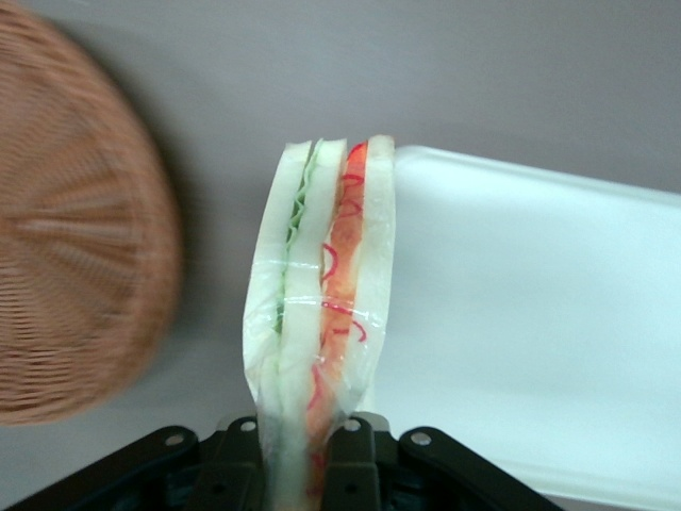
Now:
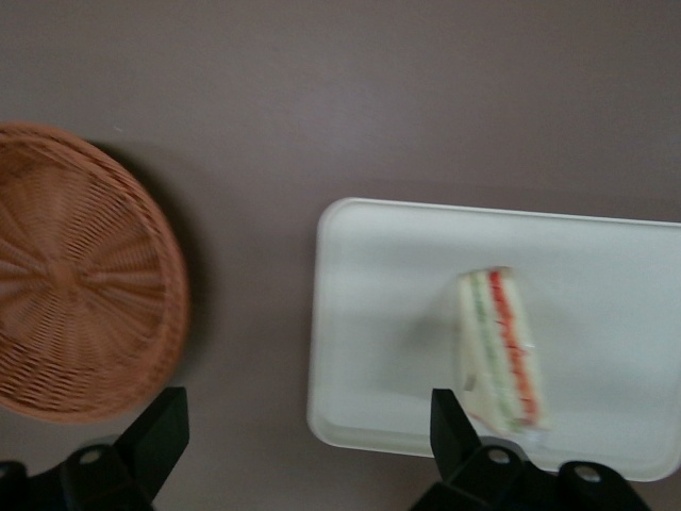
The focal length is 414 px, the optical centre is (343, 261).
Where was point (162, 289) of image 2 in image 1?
[134, 248]
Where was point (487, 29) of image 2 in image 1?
out of view
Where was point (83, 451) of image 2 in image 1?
on the gripper
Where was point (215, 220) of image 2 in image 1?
[215, 157]
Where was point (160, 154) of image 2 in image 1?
[135, 49]
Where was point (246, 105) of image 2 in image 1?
out of view
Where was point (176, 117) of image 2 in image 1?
out of view
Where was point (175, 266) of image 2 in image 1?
[157, 220]
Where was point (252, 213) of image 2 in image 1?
[270, 150]
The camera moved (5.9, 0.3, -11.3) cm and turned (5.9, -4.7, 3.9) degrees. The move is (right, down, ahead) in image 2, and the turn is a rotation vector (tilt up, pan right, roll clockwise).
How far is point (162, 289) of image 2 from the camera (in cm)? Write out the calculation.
Match in image 1: (134, 248)
Lens distortion: small
With the camera's turn undone = (134, 248) rotated by (-5.9, 4.7, -3.9) degrees = (175, 303)
Parallax in y = 303 - 289 = 14 px
Pixels from centre = 303 - 261 = 42 px
Depth = (focal length × move down - pixels from centre × move ahead) / parallax = (414 × 0.3 - 42 × (-11.3)) / 14 = (124.2 - (-474.6)) / 14 = 598.8 / 14 = 42.8 cm
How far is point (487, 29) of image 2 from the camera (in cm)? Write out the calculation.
Match in image 1: out of view, so can't triangulate
Depth by eye ≈ 35.3 cm
